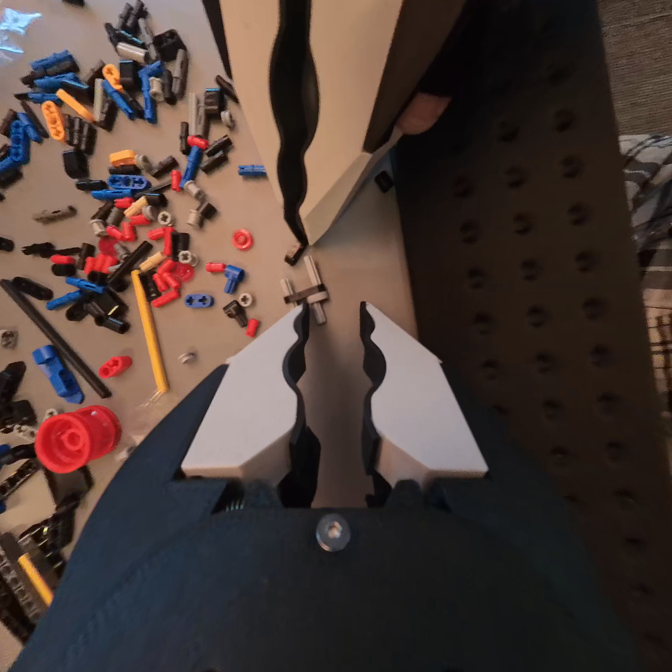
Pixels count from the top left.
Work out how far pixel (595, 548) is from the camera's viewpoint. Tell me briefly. 12.7 centimeters, roughly.
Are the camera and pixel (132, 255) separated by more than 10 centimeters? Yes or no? yes
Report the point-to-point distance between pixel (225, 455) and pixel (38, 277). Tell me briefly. I'd say 19.6 centimeters.
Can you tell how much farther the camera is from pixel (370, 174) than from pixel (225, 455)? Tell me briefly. Looks like 8.8 centimeters.
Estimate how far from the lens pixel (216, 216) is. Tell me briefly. Pixel (216, 216) sits about 16.1 centimeters away.
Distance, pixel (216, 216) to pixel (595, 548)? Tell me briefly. Best guess: 24.9 centimeters.
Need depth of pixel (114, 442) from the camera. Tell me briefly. That's 16.4 centimeters.
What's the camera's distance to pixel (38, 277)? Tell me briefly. That's 17.0 centimeters.
